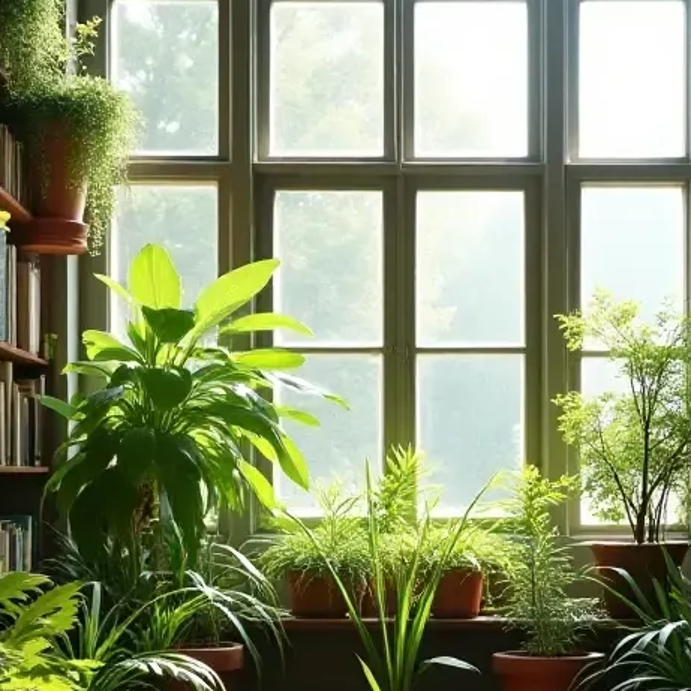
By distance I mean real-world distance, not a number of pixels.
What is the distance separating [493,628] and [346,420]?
3.13ft

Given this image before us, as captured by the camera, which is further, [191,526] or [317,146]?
[317,146]

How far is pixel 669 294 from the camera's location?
5.96 metres

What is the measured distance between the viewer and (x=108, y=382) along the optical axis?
5.08 metres

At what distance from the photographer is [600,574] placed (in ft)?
17.6

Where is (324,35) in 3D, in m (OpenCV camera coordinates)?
(-0.07, -1.14, 6.15)

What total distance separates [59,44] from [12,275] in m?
0.75

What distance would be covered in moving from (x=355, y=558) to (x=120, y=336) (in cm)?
127

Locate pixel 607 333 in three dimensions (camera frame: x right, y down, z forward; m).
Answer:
(0.87, -0.04, 5.40)

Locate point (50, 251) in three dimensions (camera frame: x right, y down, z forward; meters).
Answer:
(-0.98, -0.31, 5.48)

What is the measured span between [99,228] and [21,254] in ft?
1.06

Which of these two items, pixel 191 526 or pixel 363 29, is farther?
pixel 363 29

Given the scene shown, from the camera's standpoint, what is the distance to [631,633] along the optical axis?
5.07 meters

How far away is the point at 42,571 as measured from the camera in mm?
5522

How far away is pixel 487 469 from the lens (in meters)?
5.91

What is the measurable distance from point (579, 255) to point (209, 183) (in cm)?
138

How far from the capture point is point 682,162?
6.00m

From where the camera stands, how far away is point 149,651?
15.9 ft

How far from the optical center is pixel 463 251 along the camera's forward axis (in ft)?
19.8

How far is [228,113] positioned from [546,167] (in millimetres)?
1176

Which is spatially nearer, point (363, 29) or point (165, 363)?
point (165, 363)
